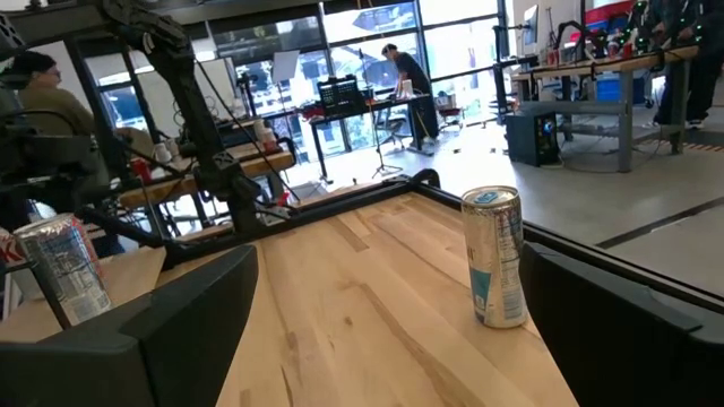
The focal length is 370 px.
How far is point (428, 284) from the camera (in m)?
0.469
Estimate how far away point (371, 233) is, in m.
0.662
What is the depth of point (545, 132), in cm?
321.6
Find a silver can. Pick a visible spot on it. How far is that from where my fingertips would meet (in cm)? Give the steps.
Where the fingertips would meet: at (397, 267), depth ≈ 10.9 cm
Silver can: at (491, 202), depth ≈ 32.5 cm
Ahead = object depth - fingertip depth = 32.5 - 10.9 = 21.6 cm
Right of the fingertips ≈ 10.5 cm
Down from the fingertips ≈ -2.0 cm
Distance = √(ahead² + right² + down²) = √(21.6² + 10.5² + (-2.0)²) = 24.1 cm
